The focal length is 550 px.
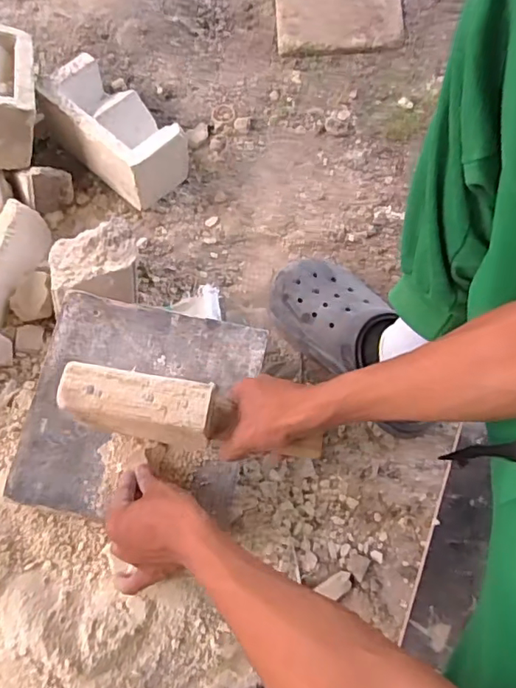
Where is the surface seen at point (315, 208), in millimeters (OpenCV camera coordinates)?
(84, -198, 800)

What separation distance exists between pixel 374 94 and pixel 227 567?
754 mm

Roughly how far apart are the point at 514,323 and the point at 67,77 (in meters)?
0.682

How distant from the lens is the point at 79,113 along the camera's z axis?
2.411 feet

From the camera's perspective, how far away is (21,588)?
550 millimetres

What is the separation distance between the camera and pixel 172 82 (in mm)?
880

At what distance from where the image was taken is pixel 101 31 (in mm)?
885

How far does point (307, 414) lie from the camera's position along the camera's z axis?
47.9cm

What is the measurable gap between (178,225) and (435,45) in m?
0.501

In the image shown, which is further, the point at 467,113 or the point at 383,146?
the point at 383,146

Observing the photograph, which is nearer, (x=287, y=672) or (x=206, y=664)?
(x=287, y=672)

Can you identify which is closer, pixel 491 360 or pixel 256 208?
pixel 491 360

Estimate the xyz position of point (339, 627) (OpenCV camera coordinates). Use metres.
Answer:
(0.049, 0.171, 0.330)

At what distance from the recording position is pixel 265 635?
1.141 feet

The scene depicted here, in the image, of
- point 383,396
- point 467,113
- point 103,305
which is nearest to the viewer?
point 467,113

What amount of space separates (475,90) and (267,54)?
0.601 meters

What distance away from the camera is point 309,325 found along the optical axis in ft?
2.187

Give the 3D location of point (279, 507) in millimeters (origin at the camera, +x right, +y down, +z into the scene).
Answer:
(25, 191, 638)

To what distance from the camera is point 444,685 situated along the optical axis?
11.01 inches

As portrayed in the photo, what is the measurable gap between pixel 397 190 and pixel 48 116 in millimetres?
515

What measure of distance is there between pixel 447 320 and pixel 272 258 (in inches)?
12.49

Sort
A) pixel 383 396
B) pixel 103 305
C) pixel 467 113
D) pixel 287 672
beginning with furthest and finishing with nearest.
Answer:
pixel 103 305 > pixel 383 396 > pixel 467 113 > pixel 287 672

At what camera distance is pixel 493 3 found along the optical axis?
33.4 cm
